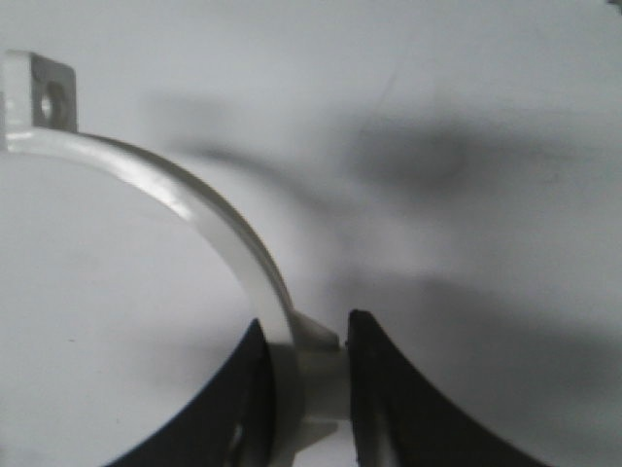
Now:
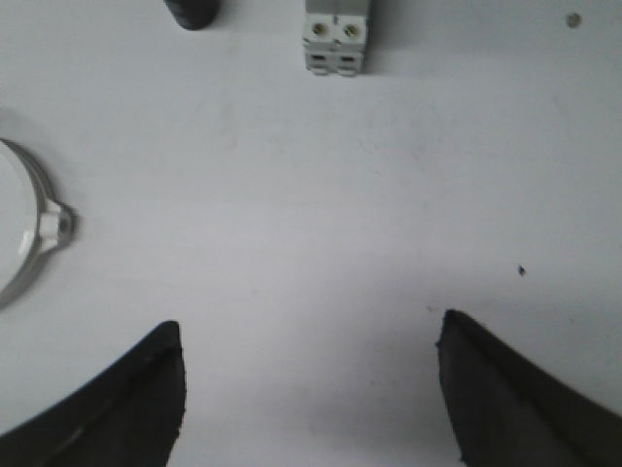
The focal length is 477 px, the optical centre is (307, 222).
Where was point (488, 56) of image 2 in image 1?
out of view
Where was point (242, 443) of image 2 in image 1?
out of view
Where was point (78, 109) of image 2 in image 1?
[162, 97]
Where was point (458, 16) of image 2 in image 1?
out of view
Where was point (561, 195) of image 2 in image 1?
out of view
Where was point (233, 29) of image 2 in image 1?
out of view
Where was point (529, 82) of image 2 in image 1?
out of view
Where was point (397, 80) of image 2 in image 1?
out of view
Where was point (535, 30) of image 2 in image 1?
out of view
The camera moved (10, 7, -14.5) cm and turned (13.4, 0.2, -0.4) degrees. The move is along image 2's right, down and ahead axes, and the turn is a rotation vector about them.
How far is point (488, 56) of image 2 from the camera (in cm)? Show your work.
In image 1: out of view, so can't triangulate
Depth by eye ≈ 31.1 cm
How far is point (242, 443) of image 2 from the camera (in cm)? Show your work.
In image 1: out of view, so can't triangulate
Depth by eye ≈ 28.5 cm
